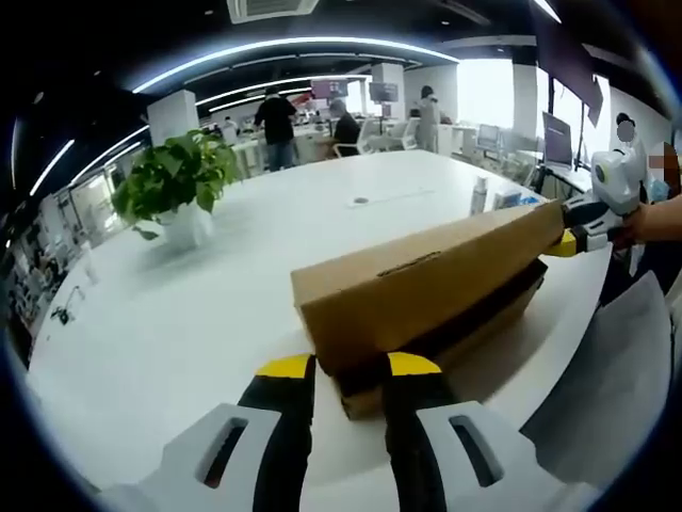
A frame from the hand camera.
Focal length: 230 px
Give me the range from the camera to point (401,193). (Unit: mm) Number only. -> 644
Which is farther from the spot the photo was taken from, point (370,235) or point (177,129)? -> point (177,129)
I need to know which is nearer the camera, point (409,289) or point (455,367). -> point (409,289)
